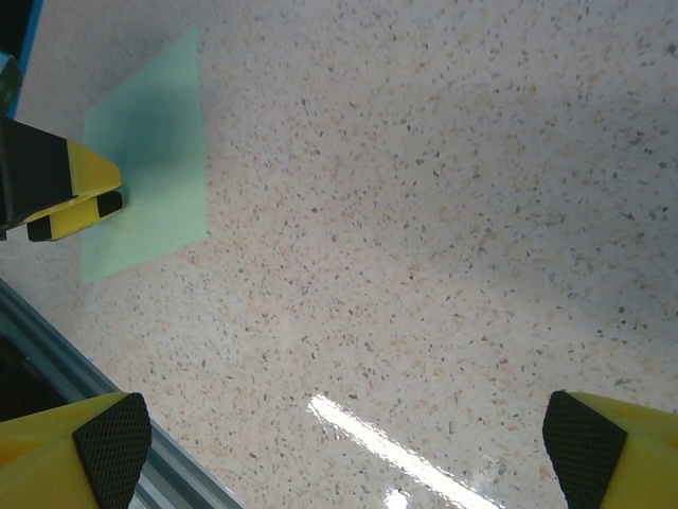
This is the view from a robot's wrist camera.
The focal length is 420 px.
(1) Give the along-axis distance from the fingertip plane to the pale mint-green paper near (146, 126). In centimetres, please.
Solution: 31.9 centimetres
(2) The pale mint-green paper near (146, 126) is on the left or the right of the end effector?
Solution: left
